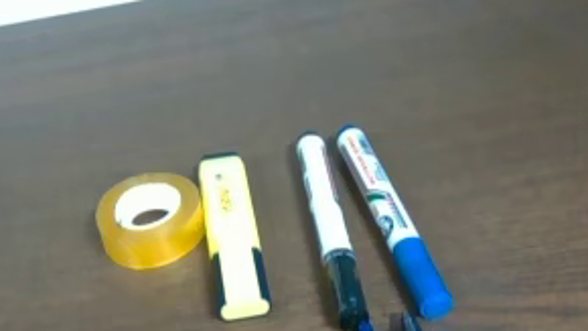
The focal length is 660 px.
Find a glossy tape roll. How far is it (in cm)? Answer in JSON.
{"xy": [149, 208], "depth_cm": 34.8}
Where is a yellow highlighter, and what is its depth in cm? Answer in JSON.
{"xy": [226, 187], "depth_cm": 35.0}
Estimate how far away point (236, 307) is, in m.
0.293
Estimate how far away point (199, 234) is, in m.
0.337
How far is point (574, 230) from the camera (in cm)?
31.9
